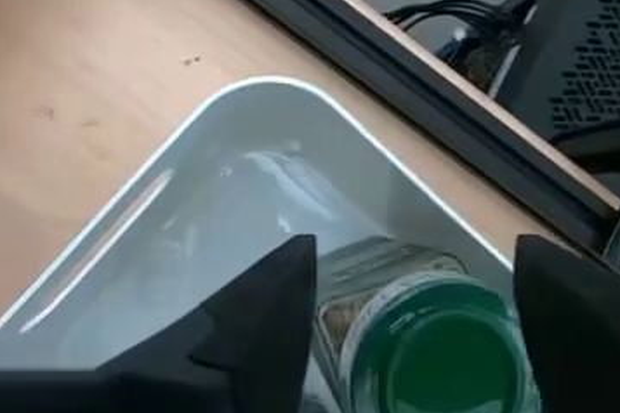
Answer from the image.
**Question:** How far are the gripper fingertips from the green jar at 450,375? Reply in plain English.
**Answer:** Right now, the green jar at 450,375 is 0.030 meters from the gripper tips.

